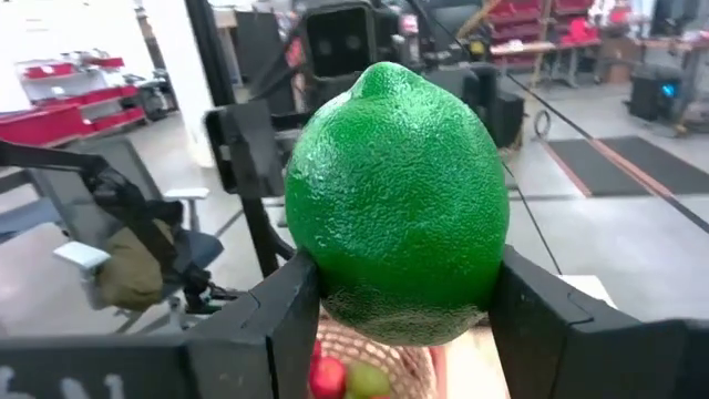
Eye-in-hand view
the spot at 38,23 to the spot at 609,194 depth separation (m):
1.78
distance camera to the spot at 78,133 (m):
3.06
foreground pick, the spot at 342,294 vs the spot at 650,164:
spot at 342,294
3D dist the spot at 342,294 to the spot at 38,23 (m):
6.79
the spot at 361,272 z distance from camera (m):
0.09
